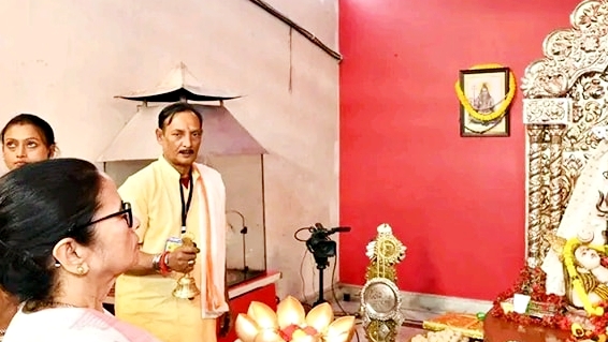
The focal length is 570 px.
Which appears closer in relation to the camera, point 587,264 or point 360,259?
point 587,264

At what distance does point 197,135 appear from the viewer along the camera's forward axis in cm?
289

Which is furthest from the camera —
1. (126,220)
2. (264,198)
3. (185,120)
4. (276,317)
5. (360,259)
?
(360,259)

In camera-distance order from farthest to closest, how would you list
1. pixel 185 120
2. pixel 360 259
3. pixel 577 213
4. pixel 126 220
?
pixel 360 259 → pixel 577 213 → pixel 185 120 → pixel 126 220

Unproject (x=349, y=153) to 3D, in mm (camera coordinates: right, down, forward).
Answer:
(492, -180, 5959)

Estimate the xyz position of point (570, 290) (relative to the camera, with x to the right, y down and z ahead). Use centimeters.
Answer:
(154, 69, 309)

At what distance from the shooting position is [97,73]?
3.67m

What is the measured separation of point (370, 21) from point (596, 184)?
3.02m

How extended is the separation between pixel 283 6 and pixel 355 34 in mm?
926

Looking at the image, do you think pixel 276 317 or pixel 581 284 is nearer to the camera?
pixel 276 317

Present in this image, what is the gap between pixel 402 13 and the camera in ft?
18.1

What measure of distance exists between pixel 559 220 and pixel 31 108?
3.88 m

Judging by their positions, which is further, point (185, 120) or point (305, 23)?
point (305, 23)

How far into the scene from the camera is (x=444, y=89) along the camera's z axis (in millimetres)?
5265

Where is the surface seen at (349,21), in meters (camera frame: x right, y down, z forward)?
(0.49, -1.55, 5.92)

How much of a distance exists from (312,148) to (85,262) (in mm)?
4505

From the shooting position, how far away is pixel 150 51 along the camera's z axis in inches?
159

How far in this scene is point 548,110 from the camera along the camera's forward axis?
4.51 m

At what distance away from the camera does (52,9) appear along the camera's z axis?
11.3 ft

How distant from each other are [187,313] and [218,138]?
1220mm

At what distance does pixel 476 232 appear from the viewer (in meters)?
5.13

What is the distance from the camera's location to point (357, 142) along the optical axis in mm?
5894

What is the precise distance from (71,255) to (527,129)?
167 inches
